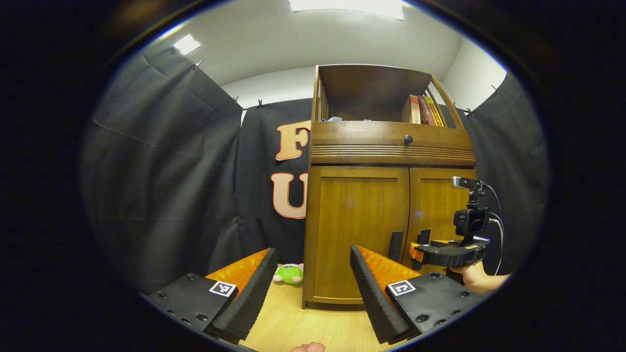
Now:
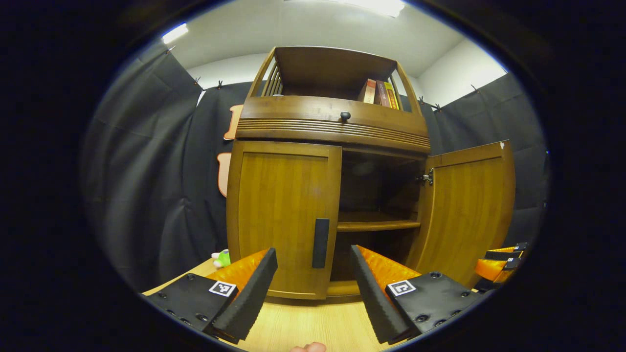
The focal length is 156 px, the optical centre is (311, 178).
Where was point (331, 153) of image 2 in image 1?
[400, 174]
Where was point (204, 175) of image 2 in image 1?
[257, 194]
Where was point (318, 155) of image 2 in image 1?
[389, 177]
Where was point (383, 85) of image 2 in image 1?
[424, 100]
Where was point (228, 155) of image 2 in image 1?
[284, 176]
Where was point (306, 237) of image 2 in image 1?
[380, 249]
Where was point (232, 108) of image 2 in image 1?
[279, 128]
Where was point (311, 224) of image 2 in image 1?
[386, 238]
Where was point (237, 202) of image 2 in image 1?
[318, 222]
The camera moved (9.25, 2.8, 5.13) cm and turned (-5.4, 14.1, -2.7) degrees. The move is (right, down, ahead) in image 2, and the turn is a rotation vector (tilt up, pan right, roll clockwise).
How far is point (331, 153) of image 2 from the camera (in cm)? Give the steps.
In image 1: (400, 174)
Lens distortion: too large to triangulate
Depth ≈ 36.1 cm
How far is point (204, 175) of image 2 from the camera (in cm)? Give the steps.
In image 1: (257, 194)
Lens distortion: too large to triangulate
Depth ≈ 85.1 cm
